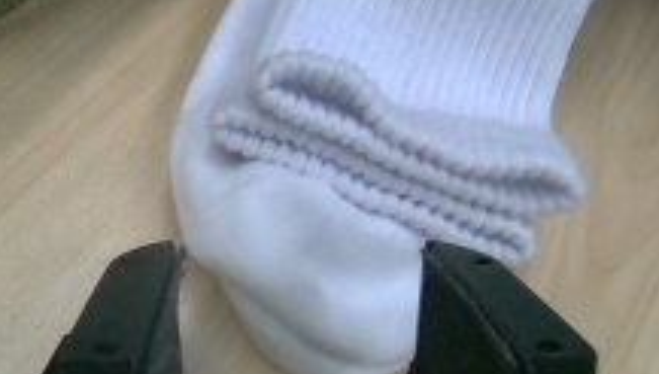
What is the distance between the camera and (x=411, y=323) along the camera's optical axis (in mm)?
114

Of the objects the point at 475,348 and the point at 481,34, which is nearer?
the point at 475,348

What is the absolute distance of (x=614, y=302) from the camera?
168 mm

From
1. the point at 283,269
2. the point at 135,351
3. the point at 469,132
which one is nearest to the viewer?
the point at 135,351

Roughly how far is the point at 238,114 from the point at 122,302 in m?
0.056

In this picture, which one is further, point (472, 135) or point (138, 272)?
point (472, 135)

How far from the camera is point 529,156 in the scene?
0.432 ft

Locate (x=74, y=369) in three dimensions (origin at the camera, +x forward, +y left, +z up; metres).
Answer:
(0.065, 0.027, -0.019)

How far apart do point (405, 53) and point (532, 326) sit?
3.29 inches

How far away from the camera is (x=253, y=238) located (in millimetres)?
123

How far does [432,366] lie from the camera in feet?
0.306

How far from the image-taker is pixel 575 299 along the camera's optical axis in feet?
0.540

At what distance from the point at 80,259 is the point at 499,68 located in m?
0.099

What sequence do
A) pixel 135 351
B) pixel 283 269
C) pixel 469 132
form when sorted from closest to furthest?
pixel 135 351
pixel 283 269
pixel 469 132

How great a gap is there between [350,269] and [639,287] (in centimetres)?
9.0

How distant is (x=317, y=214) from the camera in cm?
12.6

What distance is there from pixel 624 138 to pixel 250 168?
4.97 inches

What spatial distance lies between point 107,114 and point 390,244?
75mm

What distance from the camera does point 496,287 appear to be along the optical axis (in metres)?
0.088

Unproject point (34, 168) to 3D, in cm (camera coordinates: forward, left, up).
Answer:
(13.6, 6.4, 0.4)

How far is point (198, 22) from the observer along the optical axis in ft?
0.579

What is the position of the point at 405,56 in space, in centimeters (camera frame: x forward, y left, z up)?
(14.8, -1.6, 2.8)
